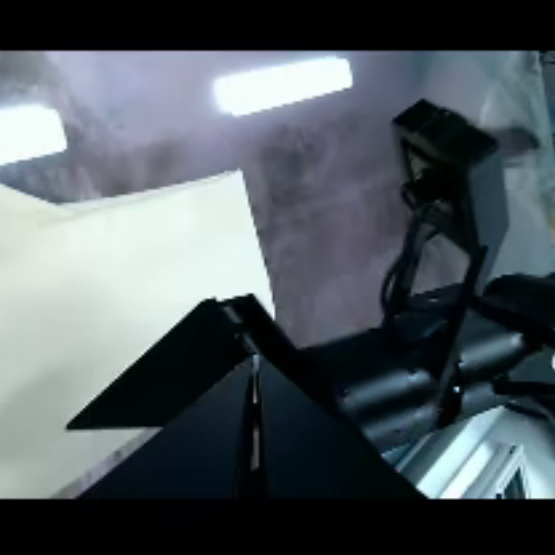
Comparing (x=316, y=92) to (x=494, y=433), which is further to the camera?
(x=494, y=433)

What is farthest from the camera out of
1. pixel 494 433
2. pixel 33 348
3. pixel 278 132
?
pixel 494 433

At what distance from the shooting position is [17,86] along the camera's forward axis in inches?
15.32

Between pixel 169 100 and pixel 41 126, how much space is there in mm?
109

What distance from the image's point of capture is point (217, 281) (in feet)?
1.662

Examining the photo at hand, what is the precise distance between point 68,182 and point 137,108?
0.081m

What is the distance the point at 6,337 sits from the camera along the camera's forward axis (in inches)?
14.90

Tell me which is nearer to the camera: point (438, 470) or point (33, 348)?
point (33, 348)

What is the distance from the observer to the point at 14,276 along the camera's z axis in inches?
15.06

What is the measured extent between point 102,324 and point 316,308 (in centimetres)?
23.7

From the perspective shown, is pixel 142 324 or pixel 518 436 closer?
pixel 142 324

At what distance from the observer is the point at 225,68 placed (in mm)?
518

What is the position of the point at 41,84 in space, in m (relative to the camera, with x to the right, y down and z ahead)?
(-0.149, -0.122, 0.401)

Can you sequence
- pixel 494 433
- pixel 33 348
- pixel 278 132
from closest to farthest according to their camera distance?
pixel 33 348
pixel 278 132
pixel 494 433

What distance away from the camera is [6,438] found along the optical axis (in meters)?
0.378

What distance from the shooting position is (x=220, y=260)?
510mm

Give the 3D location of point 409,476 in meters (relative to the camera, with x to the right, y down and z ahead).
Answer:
(0.150, 0.226, 0.733)

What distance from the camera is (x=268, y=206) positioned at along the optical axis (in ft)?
1.826

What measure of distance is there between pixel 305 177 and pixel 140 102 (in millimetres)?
188

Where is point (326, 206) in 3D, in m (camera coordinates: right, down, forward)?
(0.047, -0.068, 0.617)

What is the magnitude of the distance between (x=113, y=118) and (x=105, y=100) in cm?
1.3

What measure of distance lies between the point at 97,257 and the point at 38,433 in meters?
0.119

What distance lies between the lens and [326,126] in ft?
2.028
